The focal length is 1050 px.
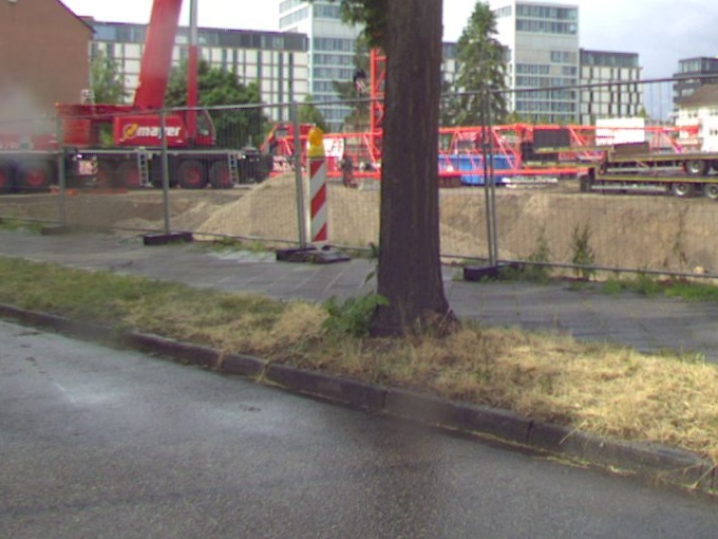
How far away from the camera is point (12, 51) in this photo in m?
66.1

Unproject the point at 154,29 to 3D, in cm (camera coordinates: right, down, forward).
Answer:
(-978, -1136, 5236)

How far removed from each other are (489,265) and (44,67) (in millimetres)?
60385

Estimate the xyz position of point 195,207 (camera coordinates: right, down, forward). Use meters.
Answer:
(-6.59, -2.57, 45.35)

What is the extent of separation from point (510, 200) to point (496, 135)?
0.67 metres

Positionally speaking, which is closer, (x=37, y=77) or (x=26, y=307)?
(x=26, y=307)

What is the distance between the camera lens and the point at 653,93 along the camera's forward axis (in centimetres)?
937

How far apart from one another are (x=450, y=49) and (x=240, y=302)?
3651 mm

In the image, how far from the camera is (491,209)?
11.2 metres

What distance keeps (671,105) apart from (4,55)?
2459 inches

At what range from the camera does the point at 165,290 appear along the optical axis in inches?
439

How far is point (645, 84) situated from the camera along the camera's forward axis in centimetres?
948

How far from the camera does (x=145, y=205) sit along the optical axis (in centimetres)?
4511

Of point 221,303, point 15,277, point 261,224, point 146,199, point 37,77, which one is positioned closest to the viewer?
point 221,303

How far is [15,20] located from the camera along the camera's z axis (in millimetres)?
66071

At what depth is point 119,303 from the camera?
10481 millimetres

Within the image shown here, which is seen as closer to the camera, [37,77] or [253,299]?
[253,299]

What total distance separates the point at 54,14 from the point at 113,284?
2369 inches

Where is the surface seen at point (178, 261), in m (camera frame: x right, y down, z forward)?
(-2.27, -0.14, 14.34)

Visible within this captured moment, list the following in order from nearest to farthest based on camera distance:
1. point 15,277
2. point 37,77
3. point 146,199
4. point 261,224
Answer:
point 15,277 < point 261,224 < point 146,199 < point 37,77

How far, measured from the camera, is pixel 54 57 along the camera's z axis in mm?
67808

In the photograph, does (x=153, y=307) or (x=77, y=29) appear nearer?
(x=153, y=307)

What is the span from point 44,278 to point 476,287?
5088 millimetres
